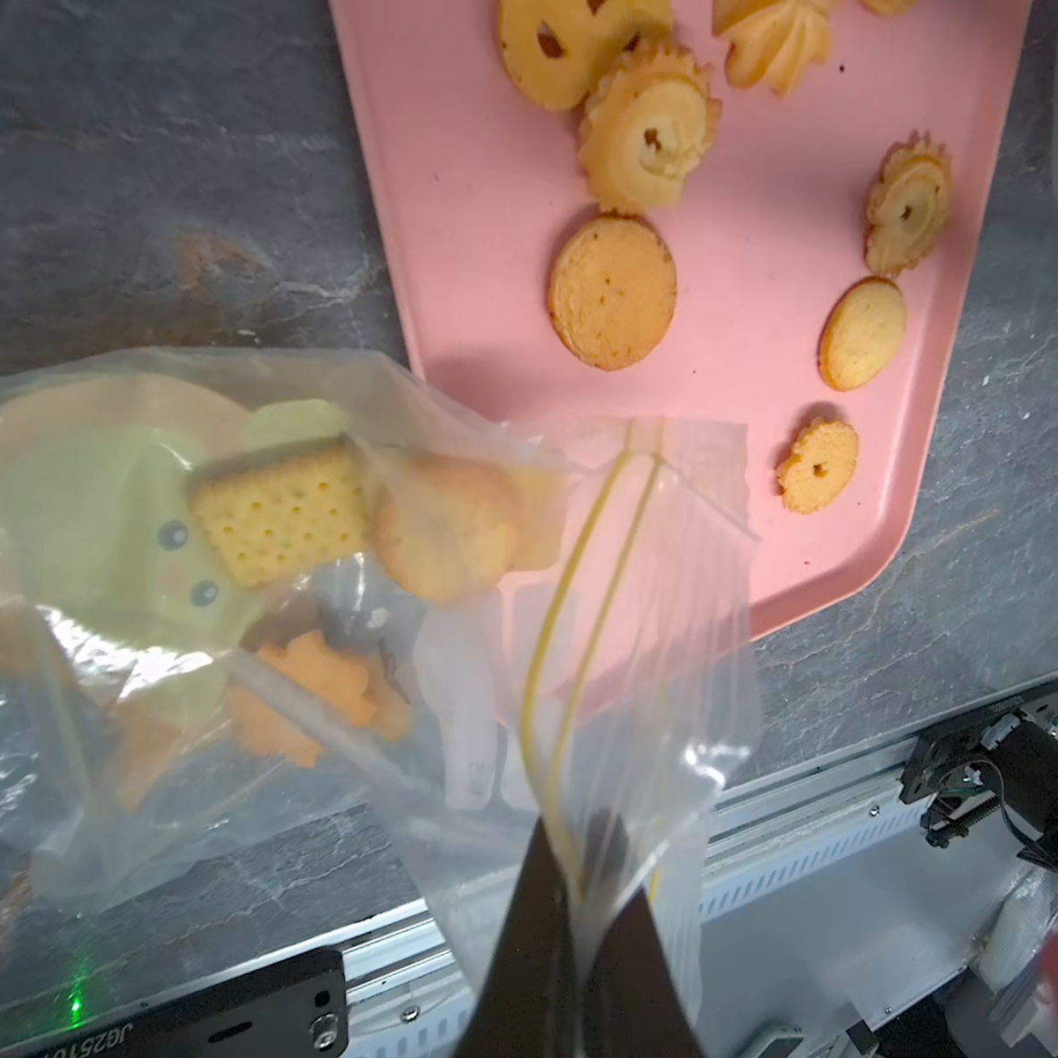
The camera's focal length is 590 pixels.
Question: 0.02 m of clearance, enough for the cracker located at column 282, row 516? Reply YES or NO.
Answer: NO

